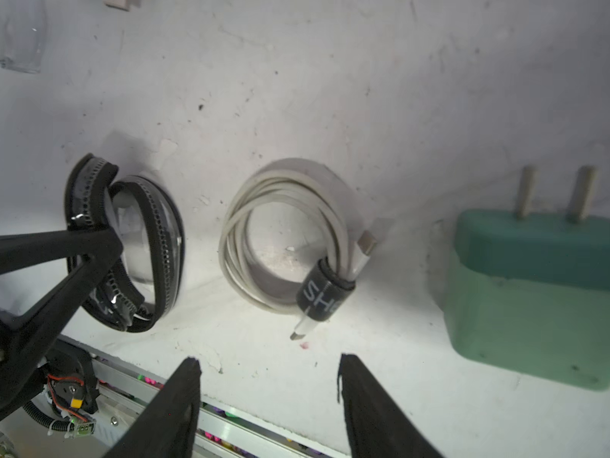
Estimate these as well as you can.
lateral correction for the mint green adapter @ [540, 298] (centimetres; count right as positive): +7.9
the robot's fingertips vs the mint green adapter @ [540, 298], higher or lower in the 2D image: lower
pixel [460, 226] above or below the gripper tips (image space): above
